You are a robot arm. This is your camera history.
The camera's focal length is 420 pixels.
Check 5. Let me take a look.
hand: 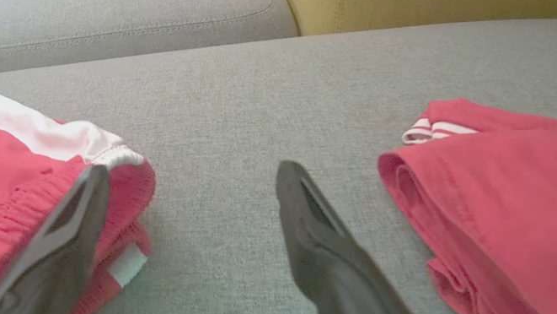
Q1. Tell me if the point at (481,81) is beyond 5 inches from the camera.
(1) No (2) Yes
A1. 2

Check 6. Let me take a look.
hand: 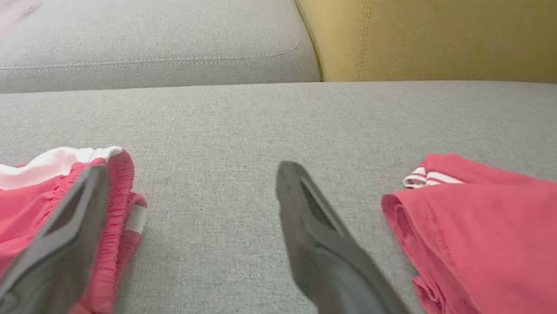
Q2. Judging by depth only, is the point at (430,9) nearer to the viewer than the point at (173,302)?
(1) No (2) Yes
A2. 1

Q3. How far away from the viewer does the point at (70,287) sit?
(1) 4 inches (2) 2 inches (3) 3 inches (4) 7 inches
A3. 3

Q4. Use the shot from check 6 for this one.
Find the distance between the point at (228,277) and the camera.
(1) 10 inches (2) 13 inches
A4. 1

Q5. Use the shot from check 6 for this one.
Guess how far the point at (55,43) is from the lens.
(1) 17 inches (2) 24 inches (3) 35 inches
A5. 2

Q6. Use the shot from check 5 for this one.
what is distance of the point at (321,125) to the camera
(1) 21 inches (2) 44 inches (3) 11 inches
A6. 3

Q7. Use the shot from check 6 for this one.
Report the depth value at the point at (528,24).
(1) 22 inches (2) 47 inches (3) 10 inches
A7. 1

